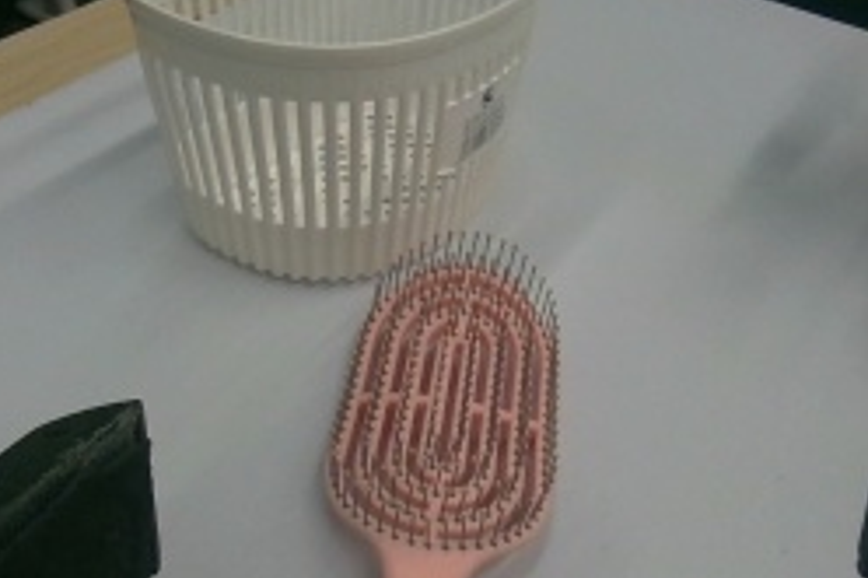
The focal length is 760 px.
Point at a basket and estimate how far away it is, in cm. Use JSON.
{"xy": [330, 68], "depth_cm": 22.4}
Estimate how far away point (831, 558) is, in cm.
24.8
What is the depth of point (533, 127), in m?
0.394
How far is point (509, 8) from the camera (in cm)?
24.8
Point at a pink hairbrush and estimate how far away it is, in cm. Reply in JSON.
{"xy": [442, 432], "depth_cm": 24.9}
